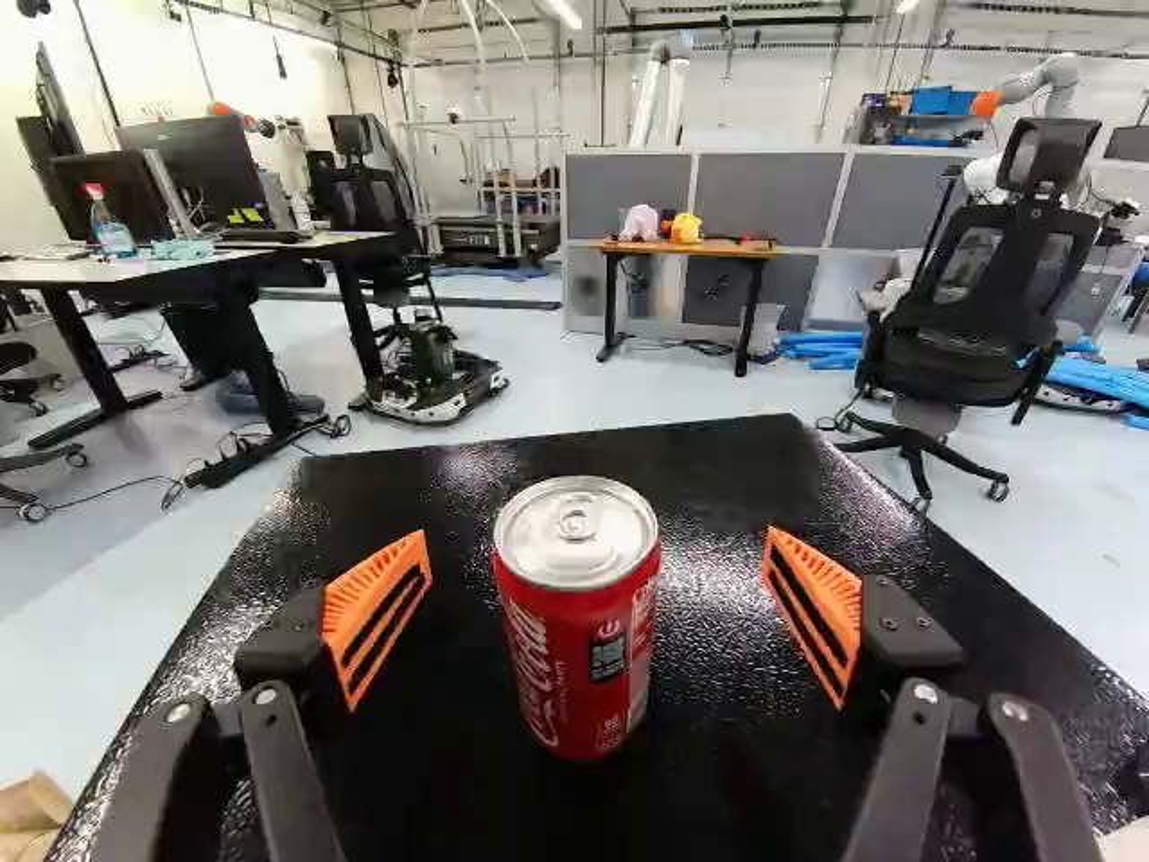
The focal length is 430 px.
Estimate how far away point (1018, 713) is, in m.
0.098
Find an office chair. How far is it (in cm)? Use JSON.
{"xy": [970, 295], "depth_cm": 131.7}
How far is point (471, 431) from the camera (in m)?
2.012
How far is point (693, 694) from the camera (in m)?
0.200
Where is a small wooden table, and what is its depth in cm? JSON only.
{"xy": [692, 246], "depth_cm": 231.3}
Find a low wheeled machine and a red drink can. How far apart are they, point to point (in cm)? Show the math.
Low wheeled machine: at (428, 372), depth ≈ 210.6 cm
Red drink can: at (580, 618), depth ≈ 12.9 cm
Difference in the image plane ≈ 91.3 cm
Depth difference = 210.6 − 12.9 = 197.7 cm
Total distance = √(difference in the image plane² + depth difference²) = √(91.3² + 197.7²) = 217.8 cm
